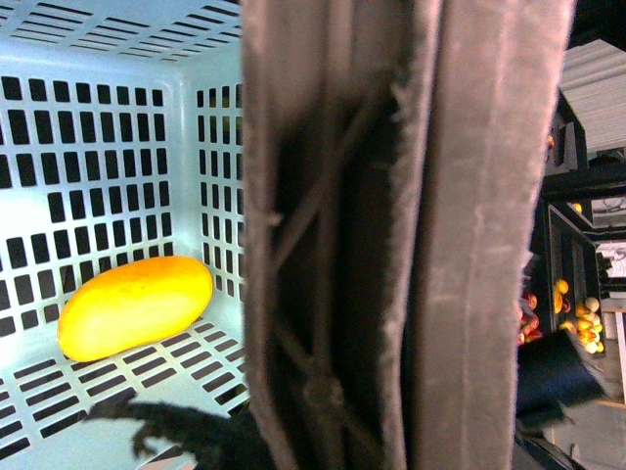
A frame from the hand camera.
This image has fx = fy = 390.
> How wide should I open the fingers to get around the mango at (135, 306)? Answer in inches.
2.5
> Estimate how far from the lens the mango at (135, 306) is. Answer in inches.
11.3
